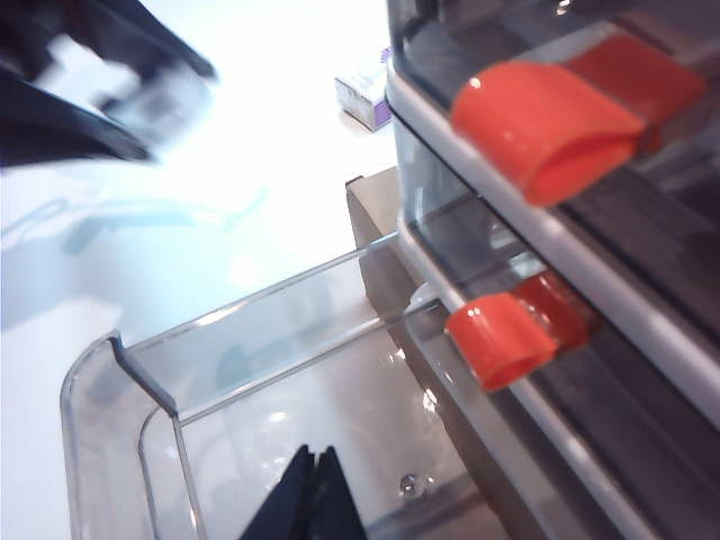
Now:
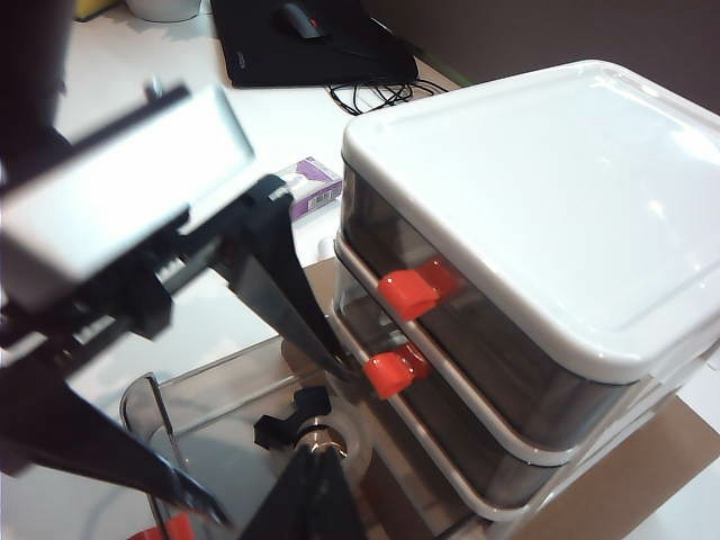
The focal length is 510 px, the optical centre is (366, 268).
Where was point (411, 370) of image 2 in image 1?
[550, 330]
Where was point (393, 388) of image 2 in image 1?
[514, 370]
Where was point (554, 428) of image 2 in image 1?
out of view
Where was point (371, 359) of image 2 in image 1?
[466, 307]
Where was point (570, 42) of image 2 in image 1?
out of view
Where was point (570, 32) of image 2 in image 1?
out of view
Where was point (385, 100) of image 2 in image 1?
out of view
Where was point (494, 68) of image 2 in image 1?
out of view
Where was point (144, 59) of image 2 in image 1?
out of view
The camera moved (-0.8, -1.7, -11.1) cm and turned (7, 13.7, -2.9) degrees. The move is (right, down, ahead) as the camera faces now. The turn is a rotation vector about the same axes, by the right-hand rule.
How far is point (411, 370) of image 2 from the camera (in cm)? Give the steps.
Match in image 1: (550, 330)
Lens distortion: small
With the camera's turn undone = (550, 330) rotated by (-7, -13.7, 2.9) degrees = (419, 396)
Parallax in y = 396 - 370 = 26 px
Pixels from centre = 396 - 268 = 128 px
Depth = (focal length × move down - pixels from centre × move ahead) / parallax = (510 × (-1.7) - 128 × (-11.1)) / 26 = (-867 - (-1420.8)) / 26 = 553.8 / 26 = 21.3 cm
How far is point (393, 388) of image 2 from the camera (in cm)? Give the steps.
Match in image 1: (514, 370)
Lens distortion: small
With the camera's turn undone = (514, 370) rotated by (-7, -13.7, 2.9) degrees = (384, 436)
Parallax in y = 436 - 388 = 48 px
Pixels from centre = 436 - 268 = 168 px
Depth = (focal length × move down - pixels from centre × move ahead) / parallax = (510 × (-1.7) - 168 × (-11.1)) / 48 = (-867 - (-1864.8)) / 48 = 997.8 / 48 = 20.8 cm
